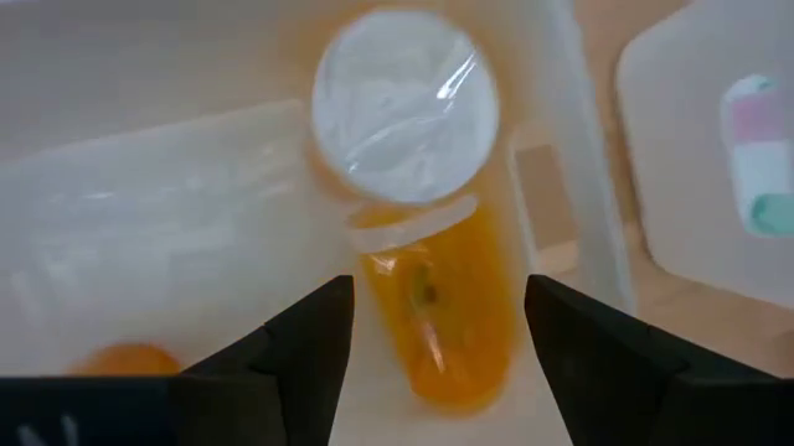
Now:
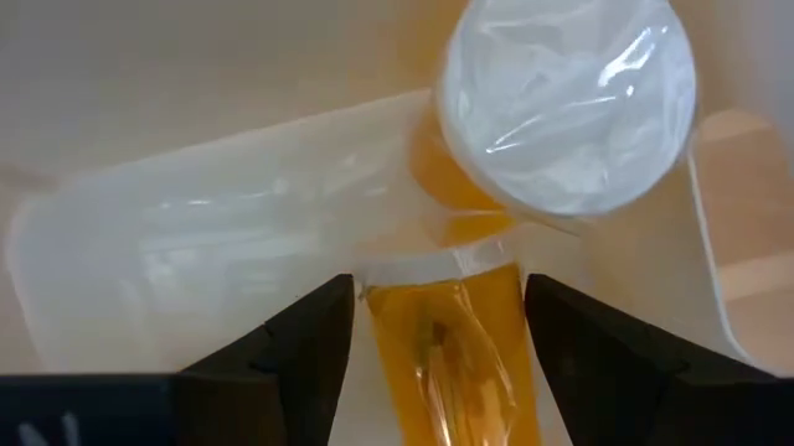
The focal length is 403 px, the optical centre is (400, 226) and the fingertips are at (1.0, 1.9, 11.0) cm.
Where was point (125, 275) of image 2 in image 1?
[28, 268]
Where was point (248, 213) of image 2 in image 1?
[162, 206]
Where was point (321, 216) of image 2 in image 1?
[246, 204]
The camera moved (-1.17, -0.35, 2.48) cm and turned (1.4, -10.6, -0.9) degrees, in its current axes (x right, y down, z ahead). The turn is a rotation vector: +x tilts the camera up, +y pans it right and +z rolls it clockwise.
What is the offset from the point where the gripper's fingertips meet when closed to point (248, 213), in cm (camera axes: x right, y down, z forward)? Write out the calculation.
Same point in image 1: (162, 206)
Lens distortion: small
With the camera's turn undone = (162, 206) rotated by (-1.4, 10.6, 0.9) degrees = (254, 214)
Disparity in x = 254 - 248 = 6 px, too small to triangulate
Depth ~ 12.4 cm
Right of the camera = (x - centre x) * depth / focal length = (248 - 400) * 12.4 / 403 = -4.7 cm
Down from the camera = (y - centre y) * depth / focal length = (213 - 226) * 12.4 / 403 = -0.4 cm
From the fingertips = (right, down, depth) - fingertips = (-4.7, -0.4, 12.4) - (1.0, 1.9, 11.0) = (-5.7, -2.3, 1.4) cm
Would closing now pinch that exact spot? no
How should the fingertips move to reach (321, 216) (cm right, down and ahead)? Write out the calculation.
Same point in image 1: (246, 204)
Lens distortion: too large to triangulate
Depth ~ 12.7 cm
Right of the camera = (x - centre x) * depth / focal length = (321 - 400) * 12.7 / 403 = -2.5 cm
Down from the camera = (y - centre y) * depth / focal length = (216 - 226) * 12.7 / 403 = -0.3 cm
From the fingertips = (right, down, depth) - fingertips = (-2.5, -0.3, 12.7) - (1.0, 1.9, 11.0) = (-3.5, -2.2, 1.7) cm
Would closing now pinch that exact spot? no
